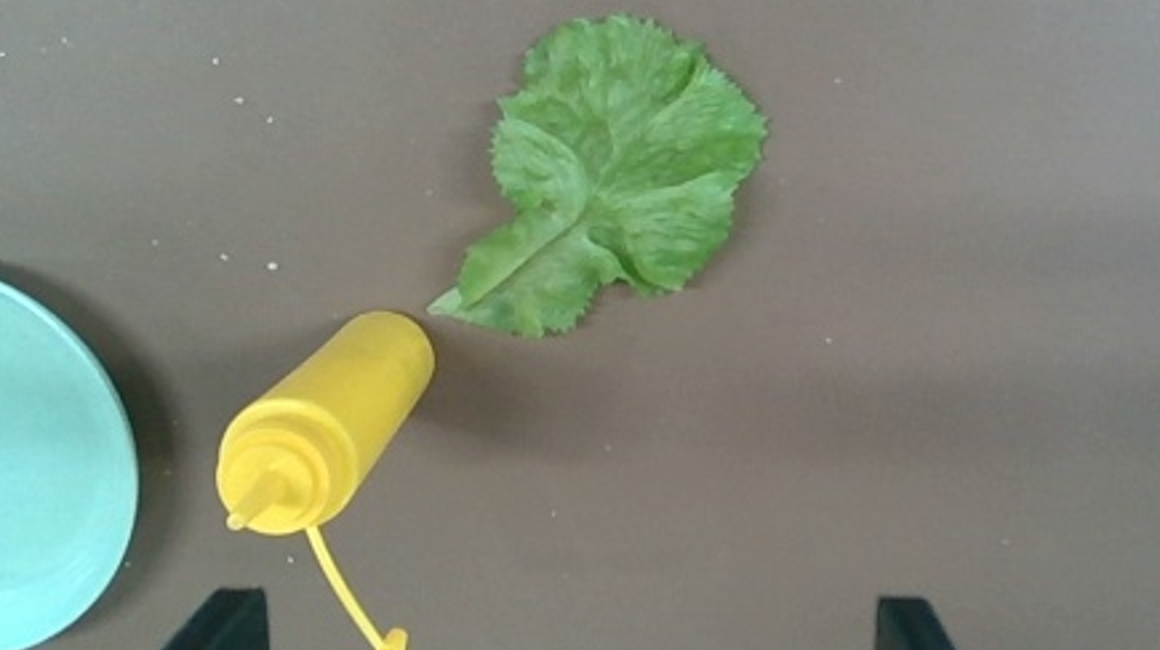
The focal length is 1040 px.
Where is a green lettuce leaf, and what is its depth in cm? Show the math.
Position in the image: (628, 139)
Edge pixels: (561, 331), (664, 31)
Apparent span = √((664 - 561)² + (331 - 31)²) = 317 px
Actual span ≈ 14.3 cm
Depth = focal length × actual span / apparent span = 1040 × 14.3 / 317 = 46.9 cm
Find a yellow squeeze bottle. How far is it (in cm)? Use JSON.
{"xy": [302, 446], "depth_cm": 34.0}
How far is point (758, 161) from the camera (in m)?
0.468
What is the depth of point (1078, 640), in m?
0.509
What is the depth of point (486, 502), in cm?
50.0
